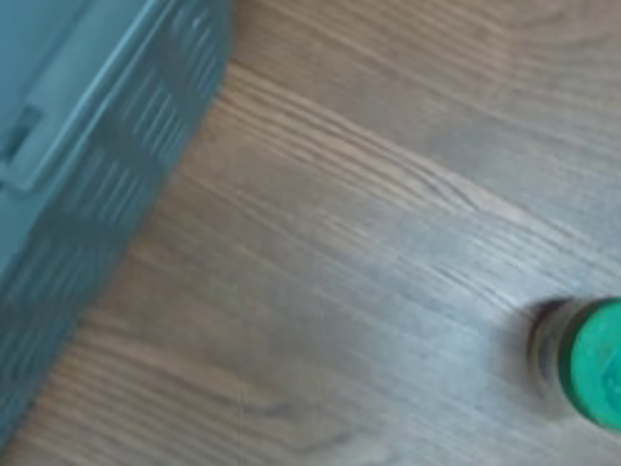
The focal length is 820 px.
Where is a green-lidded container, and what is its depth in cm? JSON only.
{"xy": [612, 344], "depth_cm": 39.5}
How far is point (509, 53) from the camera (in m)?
0.495
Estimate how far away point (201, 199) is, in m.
0.471
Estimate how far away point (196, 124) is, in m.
0.454
